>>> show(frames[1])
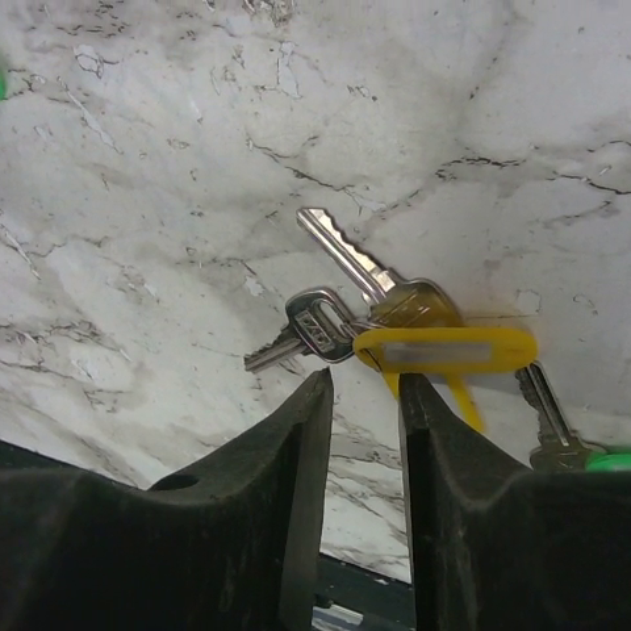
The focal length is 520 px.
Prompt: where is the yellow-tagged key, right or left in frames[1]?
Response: right

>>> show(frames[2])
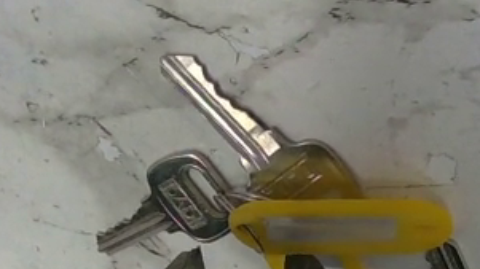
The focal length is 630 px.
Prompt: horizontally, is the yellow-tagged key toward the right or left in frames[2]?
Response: right

